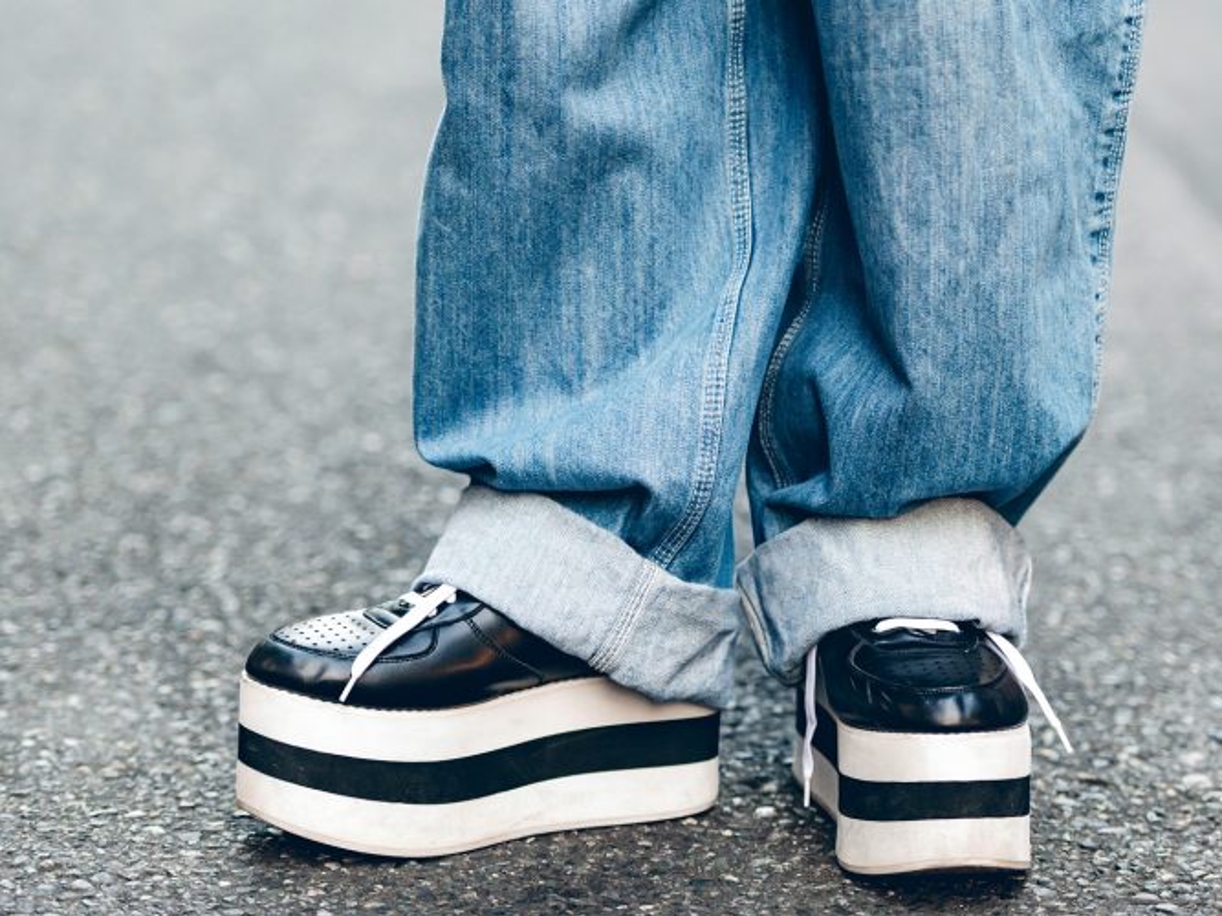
<question>I need the length of the black platform shoe at (455,733).</question>
<answer>0.8 ft</answer>
<question>Length of the straight line joining the rolled denim cuff at (589,596) and the black leather shoe upper at (414,660)?</question>
<answer>0.3 ft</answer>
<question>What is the depth value of the black leather shoe upper at (414,660)?</question>
<answer>4.7 ft</answer>
